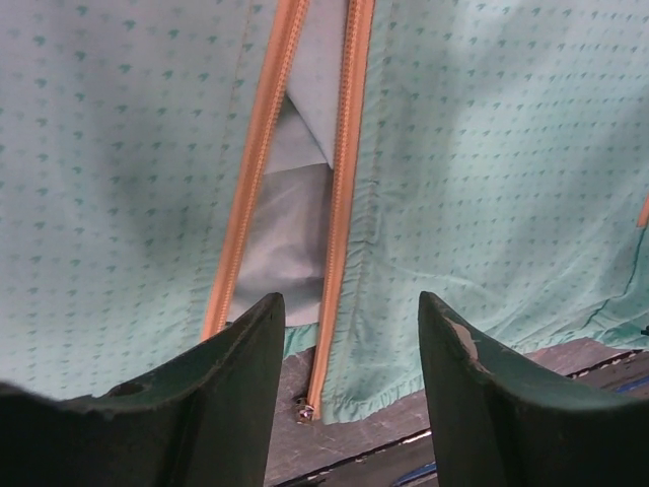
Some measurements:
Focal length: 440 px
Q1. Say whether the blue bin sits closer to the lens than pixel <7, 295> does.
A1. blue bin not visible

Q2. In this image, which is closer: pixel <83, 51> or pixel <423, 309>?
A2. pixel <83, 51>

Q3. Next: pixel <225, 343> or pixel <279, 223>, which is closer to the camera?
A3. pixel <225, 343>

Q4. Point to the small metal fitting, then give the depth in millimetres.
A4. <305, 411>, 238mm

